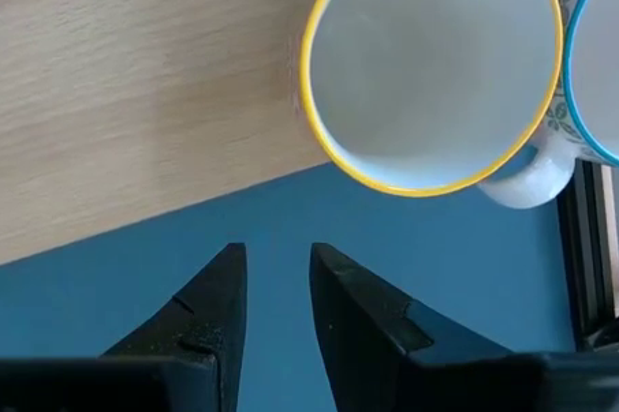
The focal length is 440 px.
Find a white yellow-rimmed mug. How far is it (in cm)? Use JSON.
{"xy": [469, 68], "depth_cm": 16.2}
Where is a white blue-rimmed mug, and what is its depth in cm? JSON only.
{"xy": [614, 123], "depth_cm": 15.8}
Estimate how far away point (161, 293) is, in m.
0.311
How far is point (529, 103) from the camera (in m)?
0.145
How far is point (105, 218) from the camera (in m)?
0.250
